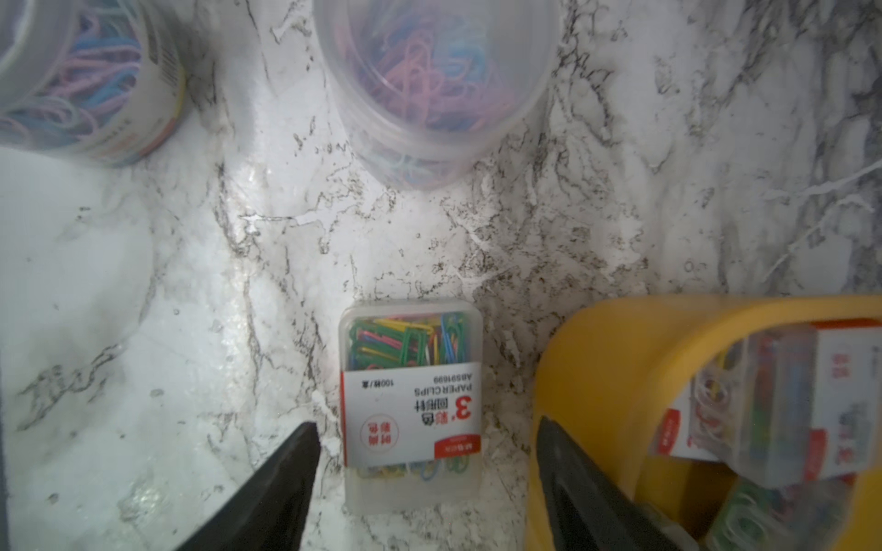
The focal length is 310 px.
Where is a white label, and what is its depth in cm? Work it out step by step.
Pixel: (411, 410)
Edge pixels: (344, 420), (481, 410)
Apparent size = sqrt((481 - 344)**2 + (420 - 410)**2) = 137 px
Actual size ~ 4.8 cm
Depth = focal length * actual size / apparent size = 310 * 4.8 / 137 = 10.9 cm
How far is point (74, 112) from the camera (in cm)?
8.0
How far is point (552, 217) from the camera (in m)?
0.138
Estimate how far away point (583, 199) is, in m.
0.140
